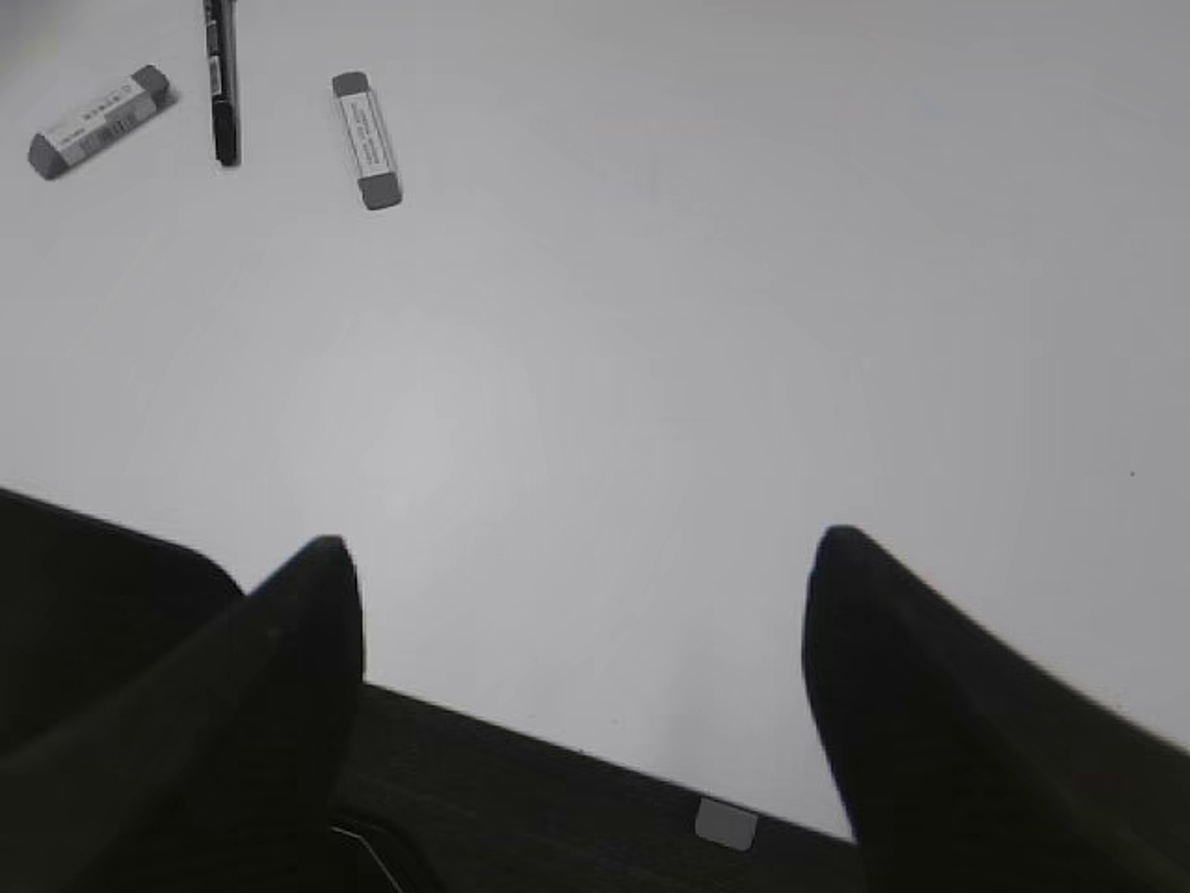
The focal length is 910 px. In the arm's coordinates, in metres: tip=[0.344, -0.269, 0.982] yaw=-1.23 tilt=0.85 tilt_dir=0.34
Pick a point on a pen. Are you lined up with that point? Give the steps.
Pen: at (220, 73)
Spot straight below the gripper: (579, 733)
Gap right in the picture: about -0.154 m
Gap up in the picture: about 0.271 m
Picture right, in the arm's axes = (cos(yaw), sin(yaw)) = (cos(-1.23), sin(-1.23)) = (0.334, -0.942)
Picture up, in the arm's axes = (-sin(yaw), cos(yaw)) = (0.942, 0.334)
Move = gap right * picture right + gap up * picture up = -0.154 * (0.334, -0.942) + 0.271 * (0.942, 0.334) = (0.204, 0.236) m
Target = tip + move = (0.344, -0.269) + (0.204, 0.236) = (0.548, -0.033) m
Length of the move = sqrt(0.204^2 + 0.236^2) = 0.312 m
Lined up (within 0.02 m)? 0.312 >= 0.02, so no
